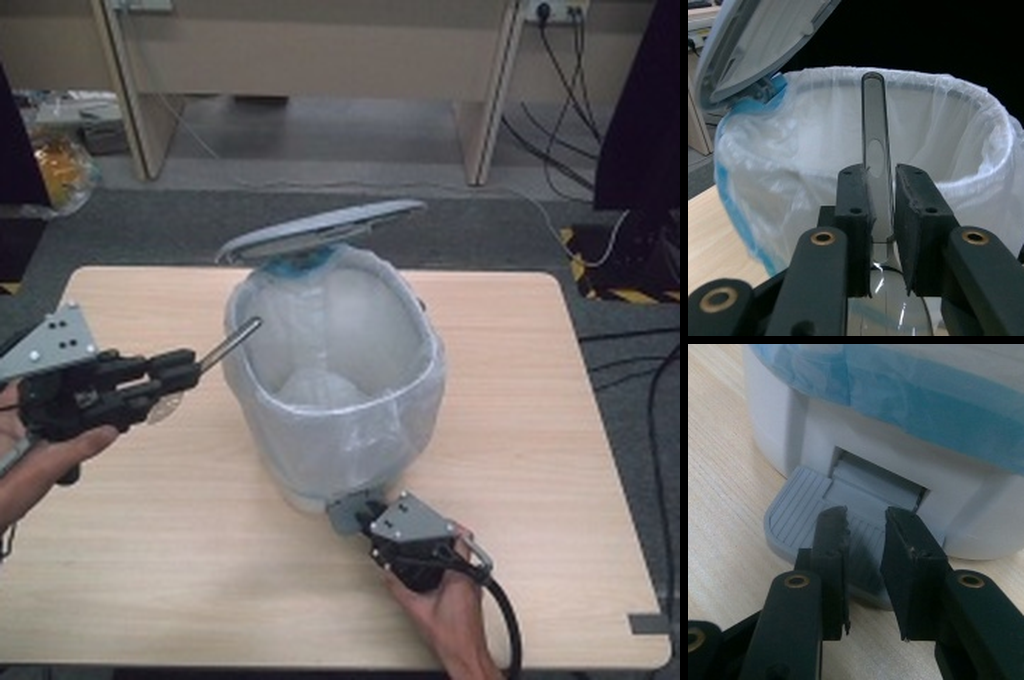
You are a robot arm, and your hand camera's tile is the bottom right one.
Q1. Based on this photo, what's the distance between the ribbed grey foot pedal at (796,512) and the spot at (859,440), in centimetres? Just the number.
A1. 4

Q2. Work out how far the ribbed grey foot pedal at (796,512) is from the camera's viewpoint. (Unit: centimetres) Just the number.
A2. 10

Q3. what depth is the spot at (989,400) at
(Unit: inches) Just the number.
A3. 3

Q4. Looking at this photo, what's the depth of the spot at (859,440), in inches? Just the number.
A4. 4

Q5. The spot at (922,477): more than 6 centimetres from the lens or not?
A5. Yes.

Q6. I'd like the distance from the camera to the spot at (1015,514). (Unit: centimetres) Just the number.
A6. 11

